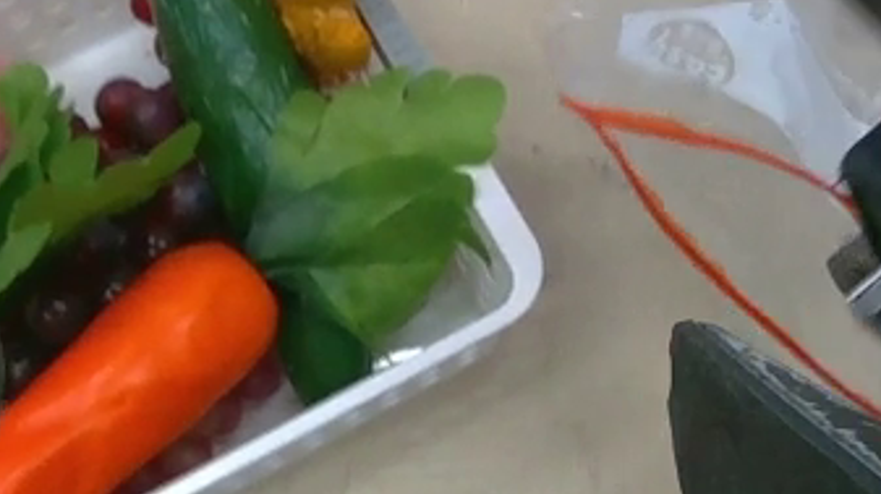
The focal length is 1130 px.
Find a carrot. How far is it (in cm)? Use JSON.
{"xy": [173, 343], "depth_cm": 32.6}
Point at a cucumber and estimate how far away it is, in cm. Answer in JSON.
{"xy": [228, 50], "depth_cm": 36.8}
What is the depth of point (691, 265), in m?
0.42
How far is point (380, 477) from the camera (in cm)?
40.0
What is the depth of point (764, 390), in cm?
11.3
